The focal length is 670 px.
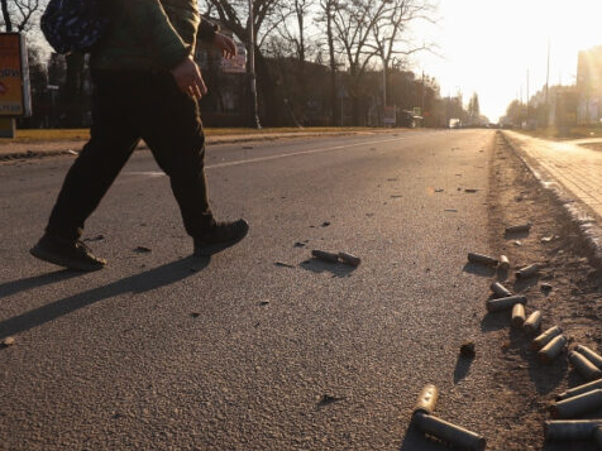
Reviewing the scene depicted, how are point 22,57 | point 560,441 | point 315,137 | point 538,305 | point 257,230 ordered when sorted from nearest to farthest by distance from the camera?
point 560,441, point 538,305, point 257,230, point 22,57, point 315,137

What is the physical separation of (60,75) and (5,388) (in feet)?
247

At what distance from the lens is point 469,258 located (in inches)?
181

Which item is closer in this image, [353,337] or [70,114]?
[353,337]

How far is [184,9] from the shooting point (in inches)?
162

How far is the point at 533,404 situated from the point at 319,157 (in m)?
13.0

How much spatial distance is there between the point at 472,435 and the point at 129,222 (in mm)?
4540

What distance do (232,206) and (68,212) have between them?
3157 millimetres

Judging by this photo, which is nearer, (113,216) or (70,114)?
(113,216)

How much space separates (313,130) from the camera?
35.5 m

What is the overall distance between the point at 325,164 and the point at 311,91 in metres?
66.2

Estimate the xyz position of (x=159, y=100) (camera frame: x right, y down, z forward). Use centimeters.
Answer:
(-82, -74, 406)

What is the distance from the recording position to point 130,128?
160 inches

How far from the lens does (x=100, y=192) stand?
13.5ft

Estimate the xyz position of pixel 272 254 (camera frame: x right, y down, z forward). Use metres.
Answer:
(-0.19, 0.21, 4.77)

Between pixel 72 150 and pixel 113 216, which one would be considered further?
pixel 72 150

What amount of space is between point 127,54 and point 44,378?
78.4 inches

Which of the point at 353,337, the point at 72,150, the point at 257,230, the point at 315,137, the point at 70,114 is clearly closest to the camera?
the point at 353,337

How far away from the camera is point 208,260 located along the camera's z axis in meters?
4.57

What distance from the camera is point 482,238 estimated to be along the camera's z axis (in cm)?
551

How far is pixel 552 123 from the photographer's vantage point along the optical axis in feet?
193

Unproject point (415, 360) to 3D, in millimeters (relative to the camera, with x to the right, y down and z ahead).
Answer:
(470, 552, 2700)

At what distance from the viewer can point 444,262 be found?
4.55 m
